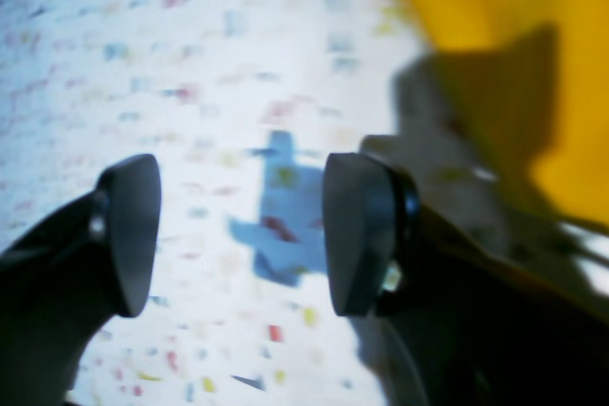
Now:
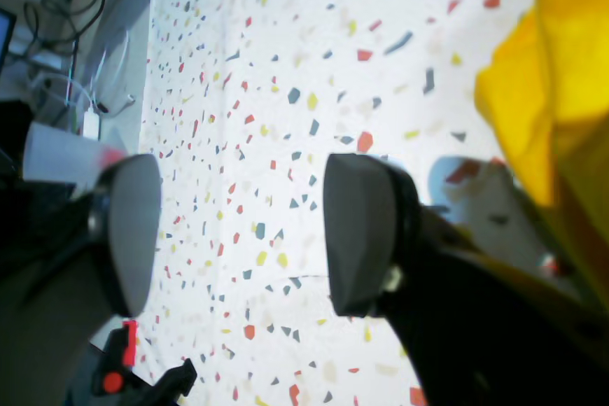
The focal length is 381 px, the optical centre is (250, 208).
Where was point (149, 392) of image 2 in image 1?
hidden
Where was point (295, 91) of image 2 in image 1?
[109, 48]
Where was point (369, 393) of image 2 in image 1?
[236, 341]
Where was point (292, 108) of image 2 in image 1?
[110, 66]
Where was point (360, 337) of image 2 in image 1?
[217, 290]
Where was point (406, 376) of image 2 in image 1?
[265, 317]
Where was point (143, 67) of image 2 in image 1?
out of view
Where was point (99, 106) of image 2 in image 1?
out of view
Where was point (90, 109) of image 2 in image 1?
out of view
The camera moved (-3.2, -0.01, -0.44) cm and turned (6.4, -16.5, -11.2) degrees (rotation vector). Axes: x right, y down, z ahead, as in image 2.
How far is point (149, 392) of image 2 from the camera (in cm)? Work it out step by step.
Same point in image 1: hidden, so can't triangulate
Estimated depth ≈ 36.7 cm
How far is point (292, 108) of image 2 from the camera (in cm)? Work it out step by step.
Same point in image 1: (110, 66)
Lens distortion: small
Corrected for the turn = (110, 66) rotated by (-6.4, 16.5, 11.2) degrees = (251, 106)
Disparity in x = 251 − 292 = -41 px
Pixels from centre = 251 − 250 = 1 px
Depth = (focal length × move right − pixels from centre × move ahead) ÷ disparity = (381 × (-3.2) − 1 × (-0.44)) ÷ (-41) = (-1219.2 − (-0.44)) ÷ (-41) = -1218.76 ÷ (-41) = 29.7 cm
